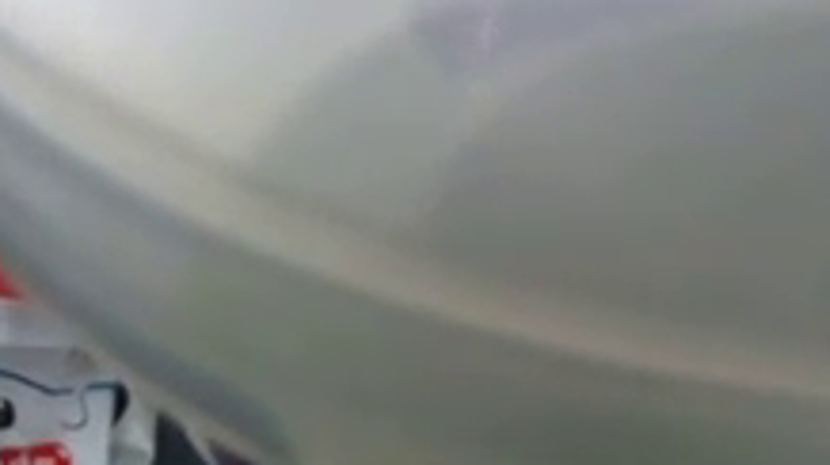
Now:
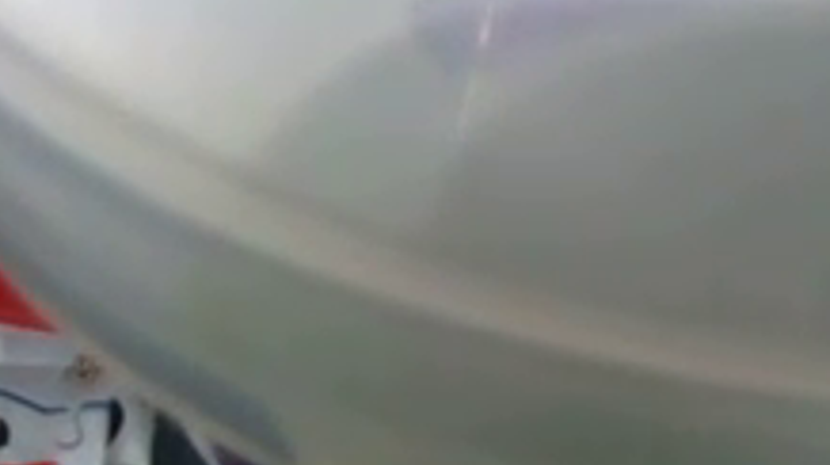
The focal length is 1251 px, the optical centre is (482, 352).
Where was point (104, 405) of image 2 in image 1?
[109, 387]
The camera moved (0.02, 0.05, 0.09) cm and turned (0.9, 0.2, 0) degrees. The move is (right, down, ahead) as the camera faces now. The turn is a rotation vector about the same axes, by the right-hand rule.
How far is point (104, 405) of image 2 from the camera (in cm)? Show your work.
Match in image 1: (109, 387)
Lens distortion: small
Without the rotation = (109, 387) rotated by (-0.9, -0.2, 0) degrees = (104, 407)
Disparity in y = 407 − 405 = 2 px, too small to triangulate
Estimated depth ≈ 66.6 cm
